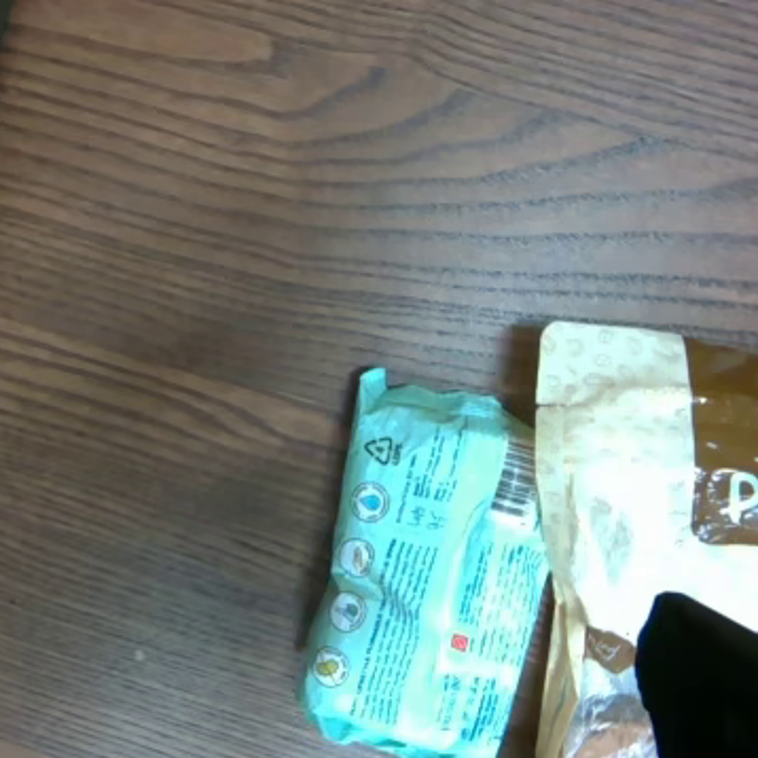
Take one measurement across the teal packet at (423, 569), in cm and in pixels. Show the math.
True size ≈ 7.0 cm
Opposite edges: (335, 552), (541, 592)
Size in the image = √((541 - 335)² + (592 - 552)²) = 210 px
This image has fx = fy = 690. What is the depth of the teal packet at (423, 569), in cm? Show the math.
Distance from the camera = focal length × true size / size in the image = 690 × 7.0 / 210 = 23.0 cm
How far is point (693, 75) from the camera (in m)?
0.233
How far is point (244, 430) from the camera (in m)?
0.253
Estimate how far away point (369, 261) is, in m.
0.245
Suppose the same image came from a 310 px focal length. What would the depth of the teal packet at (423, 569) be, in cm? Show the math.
Distance from the camera = focal length × true size / size in the image = 310 × 7.0 / 210 = 10.3 cm
